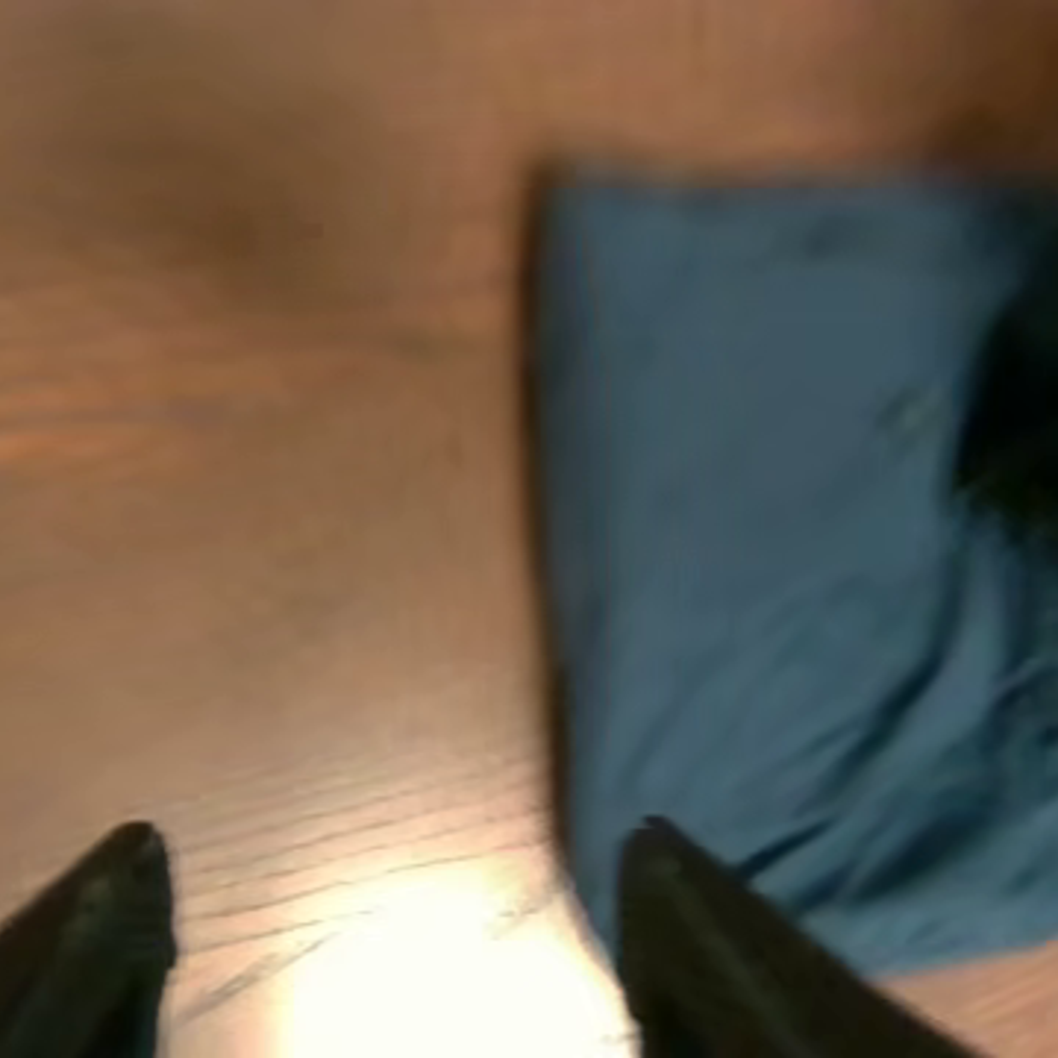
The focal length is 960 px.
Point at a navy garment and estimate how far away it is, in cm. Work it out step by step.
Position in the image: (953, 745)
Opposite edges: (904, 184), (952, 958)
Size in pixels = √((952 - 904)² + (958 - 184)²) = 775 px
True size ≈ 29.0 cm
Distance = focal length × true size / size in pixels = 960 × 29.0 / 775 = 35.9 cm
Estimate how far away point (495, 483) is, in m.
0.343
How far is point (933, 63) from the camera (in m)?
0.370
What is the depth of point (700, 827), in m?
0.340
